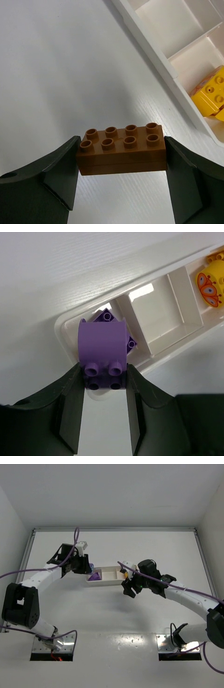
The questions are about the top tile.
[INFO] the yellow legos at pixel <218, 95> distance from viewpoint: 214 millimetres
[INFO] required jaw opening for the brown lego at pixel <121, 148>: 34 millimetres
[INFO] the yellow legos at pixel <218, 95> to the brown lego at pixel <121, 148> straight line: 150 millimetres
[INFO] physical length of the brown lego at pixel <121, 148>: 61 millimetres
